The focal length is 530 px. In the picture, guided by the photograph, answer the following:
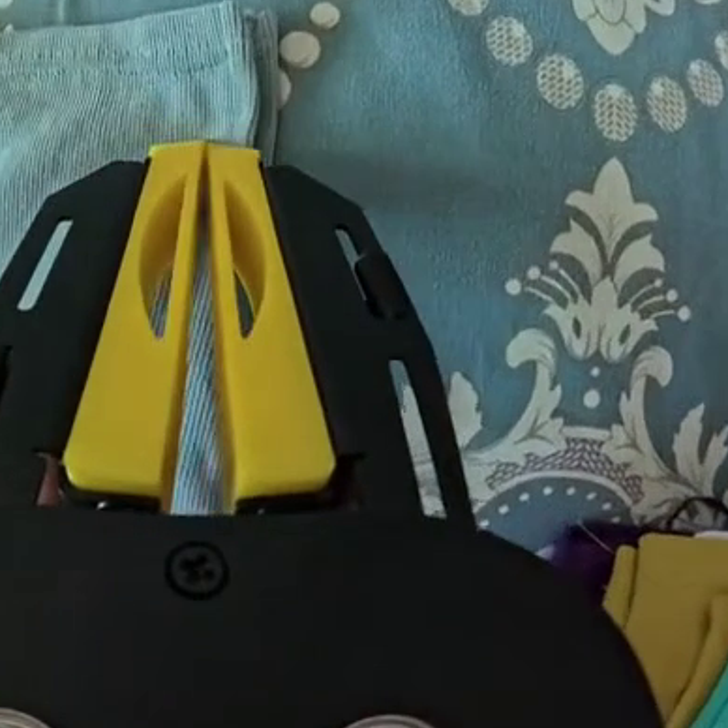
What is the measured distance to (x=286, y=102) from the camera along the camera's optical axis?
0.191 m

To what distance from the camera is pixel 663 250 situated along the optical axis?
21.0 cm

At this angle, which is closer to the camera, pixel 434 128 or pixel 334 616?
pixel 334 616

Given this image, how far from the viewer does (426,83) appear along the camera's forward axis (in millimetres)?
192

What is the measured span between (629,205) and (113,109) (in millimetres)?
226

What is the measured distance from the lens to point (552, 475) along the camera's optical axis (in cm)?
22.5

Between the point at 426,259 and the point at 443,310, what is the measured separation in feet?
0.068

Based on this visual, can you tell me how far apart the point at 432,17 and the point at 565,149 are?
0.077 m

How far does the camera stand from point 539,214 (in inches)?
8.04

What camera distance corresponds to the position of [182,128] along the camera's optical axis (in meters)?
0.191

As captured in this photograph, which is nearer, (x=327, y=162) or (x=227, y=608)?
(x=227, y=608)

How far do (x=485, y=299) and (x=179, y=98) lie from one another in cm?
15.1

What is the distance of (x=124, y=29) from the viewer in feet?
0.596

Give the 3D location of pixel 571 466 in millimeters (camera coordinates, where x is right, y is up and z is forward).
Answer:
(87, -46, 224)

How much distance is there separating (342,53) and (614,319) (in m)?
0.157

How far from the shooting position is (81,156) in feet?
0.624

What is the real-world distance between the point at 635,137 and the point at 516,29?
68 mm

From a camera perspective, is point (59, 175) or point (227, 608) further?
point (59, 175)

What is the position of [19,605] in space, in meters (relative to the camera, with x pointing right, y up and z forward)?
(-0.032, -0.028, 0.047)

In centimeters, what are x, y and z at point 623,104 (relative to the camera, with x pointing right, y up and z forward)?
(11.7, 9.6, 19.7)

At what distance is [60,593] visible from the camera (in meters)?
0.049
